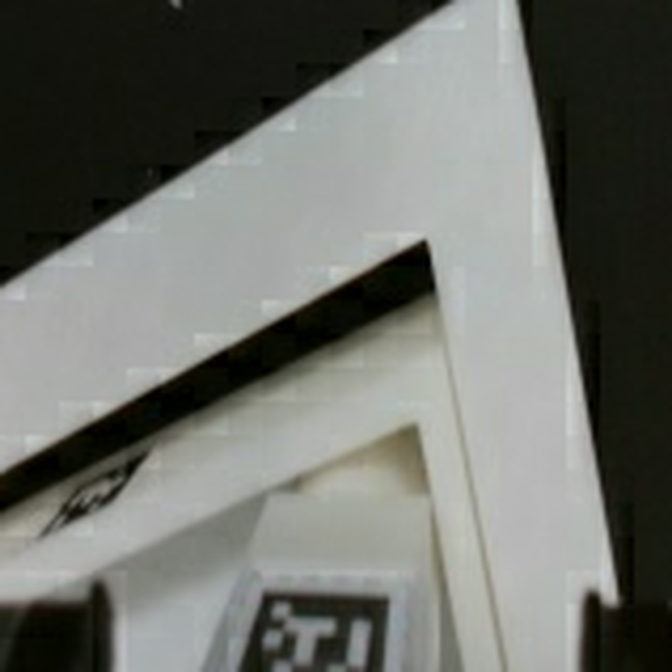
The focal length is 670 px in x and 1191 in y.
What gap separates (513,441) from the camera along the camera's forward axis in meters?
0.12

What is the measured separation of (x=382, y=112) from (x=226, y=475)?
48 millimetres

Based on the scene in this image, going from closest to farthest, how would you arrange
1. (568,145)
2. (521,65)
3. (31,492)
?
1. (521,65)
2. (568,145)
3. (31,492)

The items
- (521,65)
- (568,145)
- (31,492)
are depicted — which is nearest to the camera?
(521,65)

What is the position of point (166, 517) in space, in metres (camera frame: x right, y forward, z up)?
(-0.033, 0.130, -0.020)

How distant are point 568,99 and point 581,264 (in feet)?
0.06

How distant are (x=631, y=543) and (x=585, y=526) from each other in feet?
0.11

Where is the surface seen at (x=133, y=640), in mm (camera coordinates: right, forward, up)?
(-50, 163, -42)

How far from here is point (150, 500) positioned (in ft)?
0.43

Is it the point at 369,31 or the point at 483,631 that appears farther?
the point at 369,31

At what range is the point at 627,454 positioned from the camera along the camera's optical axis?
142mm

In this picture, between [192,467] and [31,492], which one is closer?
[192,467]

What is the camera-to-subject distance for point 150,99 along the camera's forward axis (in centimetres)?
15.0

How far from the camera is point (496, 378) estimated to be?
116mm

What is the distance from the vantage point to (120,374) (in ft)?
0.42

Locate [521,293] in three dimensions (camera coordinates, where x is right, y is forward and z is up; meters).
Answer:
(0.031, 0.114, 0.004)

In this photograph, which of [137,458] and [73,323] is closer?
[73,323]

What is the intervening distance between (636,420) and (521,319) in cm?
4.2

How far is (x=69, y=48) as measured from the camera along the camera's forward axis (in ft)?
0.50

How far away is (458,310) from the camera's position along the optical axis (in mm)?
116

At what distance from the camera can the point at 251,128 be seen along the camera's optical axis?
147 mm

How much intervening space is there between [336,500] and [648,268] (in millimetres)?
69
